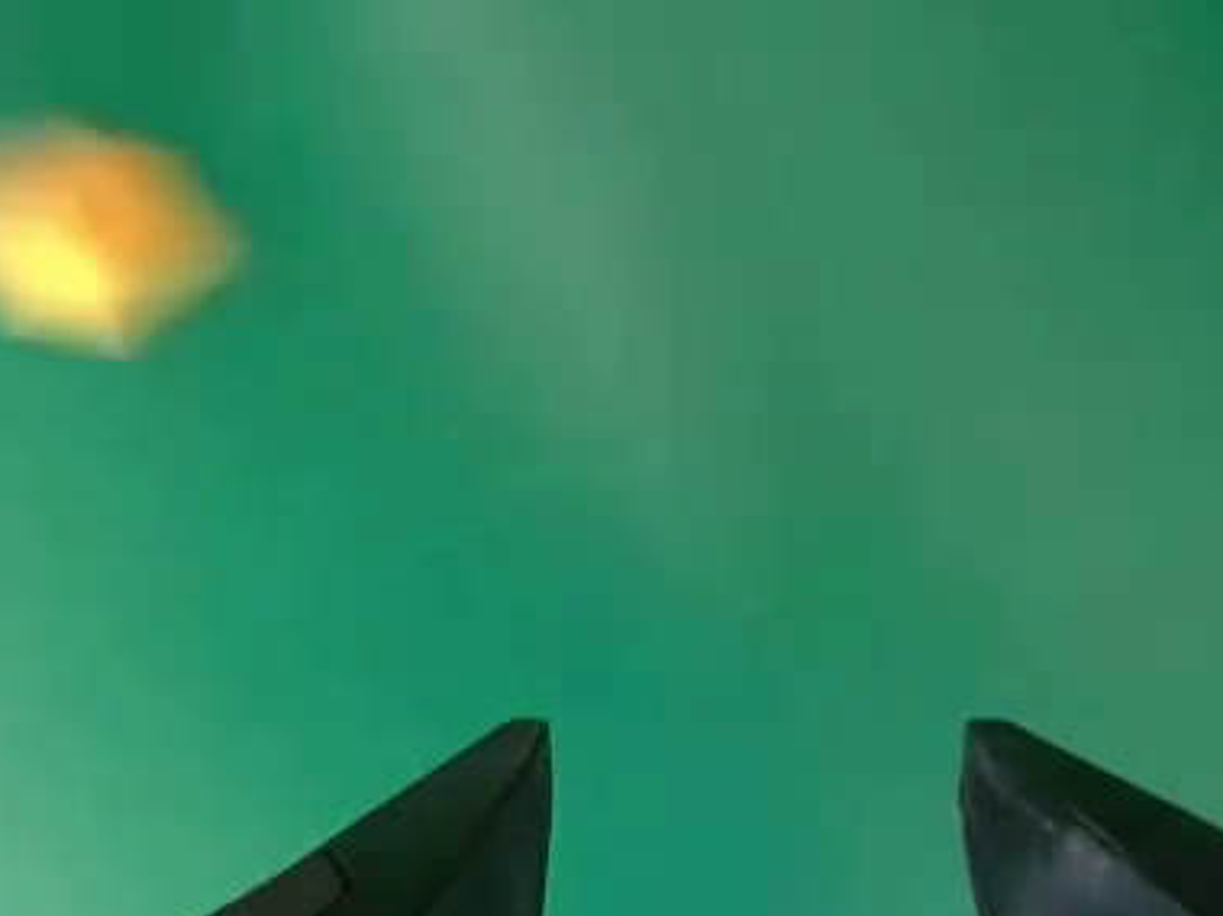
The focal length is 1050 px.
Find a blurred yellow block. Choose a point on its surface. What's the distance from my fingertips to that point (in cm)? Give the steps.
Where the fingertips would meet: pixel (768, 772), depth: about 11.0 cm
Blurred yellow block: pixel (69, 233), depth: about 22.9 cm
Ahead = object depth - fingertip depth = 22.9 - 11.0 = 11.9 cm
Right of the fingertips: about -14.3 cm
Down from the fingertips: about -9.8 cm
Straight-line distance = sqrt(ahead^2 + right^2 + down^2) = sqrt(11.9^2 + (-14.3)^2 + (-9.8)^2) = 21.0 cm
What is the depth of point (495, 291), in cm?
22.2
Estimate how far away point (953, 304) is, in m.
0.214
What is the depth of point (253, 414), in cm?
22.9
